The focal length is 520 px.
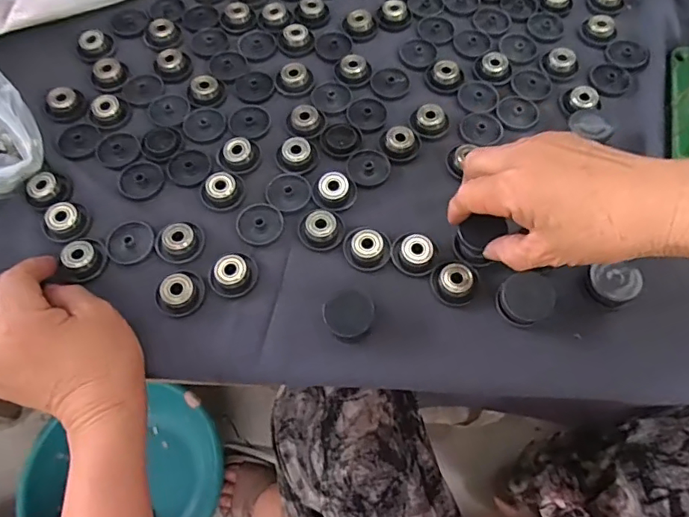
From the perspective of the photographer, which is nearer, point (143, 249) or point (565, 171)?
point (565, 171)

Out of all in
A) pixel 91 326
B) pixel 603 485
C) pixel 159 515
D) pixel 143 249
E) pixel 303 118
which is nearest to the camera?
pixel 91 326

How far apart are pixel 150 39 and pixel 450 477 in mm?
692

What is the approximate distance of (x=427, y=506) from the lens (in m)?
0.386

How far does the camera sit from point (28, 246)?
1.241 feet

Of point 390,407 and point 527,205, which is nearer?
point 527,205

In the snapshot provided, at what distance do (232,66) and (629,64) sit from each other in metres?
0.347

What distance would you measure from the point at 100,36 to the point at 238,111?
15.5 cm

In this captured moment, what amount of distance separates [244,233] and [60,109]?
201mm

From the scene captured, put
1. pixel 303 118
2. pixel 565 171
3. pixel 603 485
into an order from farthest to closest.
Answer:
pixel 603 485
pixel 303 118
pixel 565 171

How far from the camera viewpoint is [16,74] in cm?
44.1

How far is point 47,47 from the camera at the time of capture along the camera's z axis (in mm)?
456

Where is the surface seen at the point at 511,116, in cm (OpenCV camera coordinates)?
(13.7, -11.7, 42.7)

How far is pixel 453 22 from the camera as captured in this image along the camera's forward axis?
476 millimetres

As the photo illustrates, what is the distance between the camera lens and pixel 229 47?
46.2 cm

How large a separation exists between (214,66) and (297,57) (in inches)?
2.84

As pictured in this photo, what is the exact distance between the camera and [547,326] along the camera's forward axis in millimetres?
353

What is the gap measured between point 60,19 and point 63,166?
150 millimetres

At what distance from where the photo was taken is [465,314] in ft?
1.184

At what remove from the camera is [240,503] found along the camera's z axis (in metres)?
0.701

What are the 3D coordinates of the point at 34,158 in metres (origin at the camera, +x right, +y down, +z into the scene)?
(-0.224, -0.073, 0.375)

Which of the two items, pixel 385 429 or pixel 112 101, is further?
pixel 112 101

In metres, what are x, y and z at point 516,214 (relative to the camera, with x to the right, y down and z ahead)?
(0.094, -0.024, 0.285)
